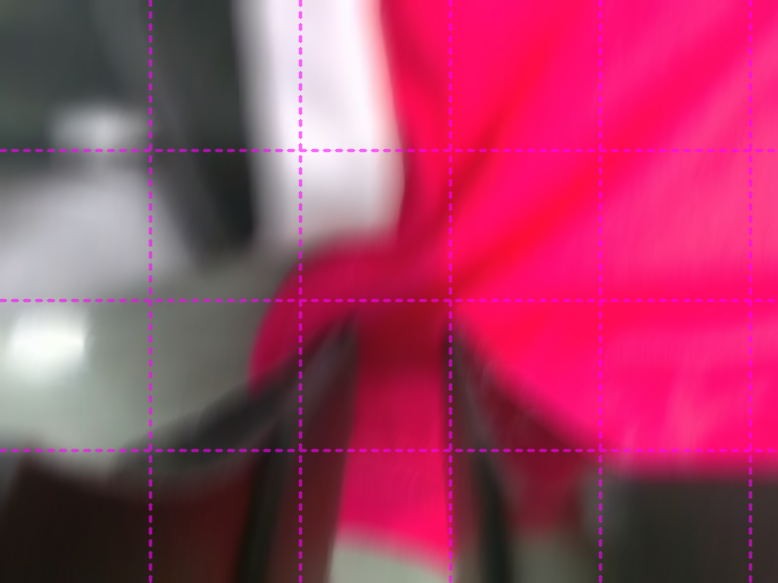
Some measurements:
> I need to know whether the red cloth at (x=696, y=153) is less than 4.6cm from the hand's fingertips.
no
